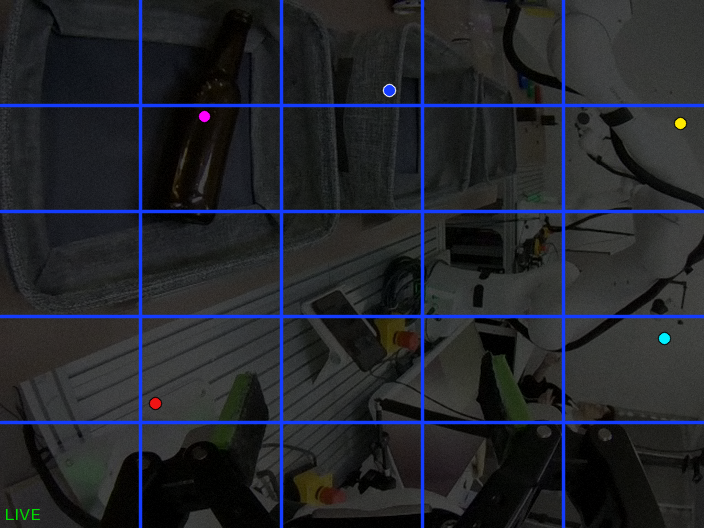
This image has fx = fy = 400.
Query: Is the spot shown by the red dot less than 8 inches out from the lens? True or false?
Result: False
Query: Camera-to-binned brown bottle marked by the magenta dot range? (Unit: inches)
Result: 10.9 inches
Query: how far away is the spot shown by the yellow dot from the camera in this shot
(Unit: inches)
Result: 80.5 inches
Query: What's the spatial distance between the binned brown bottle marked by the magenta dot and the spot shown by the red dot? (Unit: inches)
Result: 14.2 inches
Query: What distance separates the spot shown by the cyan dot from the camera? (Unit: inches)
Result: 100.3 inches
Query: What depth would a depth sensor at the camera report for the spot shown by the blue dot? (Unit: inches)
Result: 15.1 inches
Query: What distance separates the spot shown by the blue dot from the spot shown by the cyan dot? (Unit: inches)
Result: 134.8 inches
